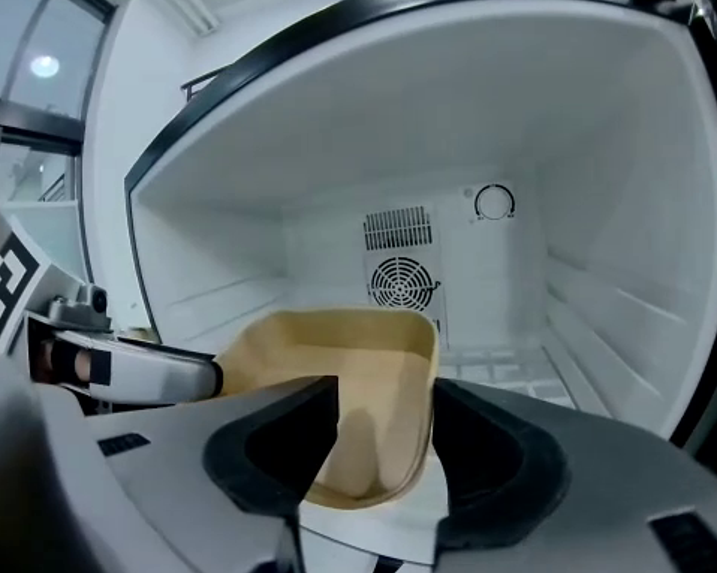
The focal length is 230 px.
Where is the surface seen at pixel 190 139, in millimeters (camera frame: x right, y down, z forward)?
(-102, -84, 104)

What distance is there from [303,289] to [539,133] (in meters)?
0.351

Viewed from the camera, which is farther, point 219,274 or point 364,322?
point 219,274

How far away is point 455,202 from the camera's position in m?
0.238

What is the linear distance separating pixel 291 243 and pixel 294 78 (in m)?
0.285

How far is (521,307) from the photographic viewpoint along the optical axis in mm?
235

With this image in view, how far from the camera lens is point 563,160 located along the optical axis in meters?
0.128

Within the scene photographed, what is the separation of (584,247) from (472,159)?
135 millimetres

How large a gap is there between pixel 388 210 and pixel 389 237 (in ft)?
0.113

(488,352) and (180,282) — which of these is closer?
(180,282)

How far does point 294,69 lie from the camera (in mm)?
69

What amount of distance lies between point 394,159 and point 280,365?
20.1 cm

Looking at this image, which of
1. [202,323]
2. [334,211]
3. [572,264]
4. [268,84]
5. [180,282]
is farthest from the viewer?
[334,211]

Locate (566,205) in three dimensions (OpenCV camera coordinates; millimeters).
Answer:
(174, -66, 139)

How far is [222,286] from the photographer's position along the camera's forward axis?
0.815ft

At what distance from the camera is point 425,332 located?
0.427ft

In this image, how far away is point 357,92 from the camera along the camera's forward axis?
86mm

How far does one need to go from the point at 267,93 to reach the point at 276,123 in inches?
1.08

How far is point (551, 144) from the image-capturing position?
0.128 metres

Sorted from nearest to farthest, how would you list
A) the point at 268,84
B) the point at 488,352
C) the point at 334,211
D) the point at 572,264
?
the point at 268,84 < the point at 572,264 < the point at 488,352 < the point at 334,211

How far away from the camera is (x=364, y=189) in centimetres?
27.5

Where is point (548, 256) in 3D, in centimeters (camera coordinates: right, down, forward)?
(19.6, -2.8, 18.7)
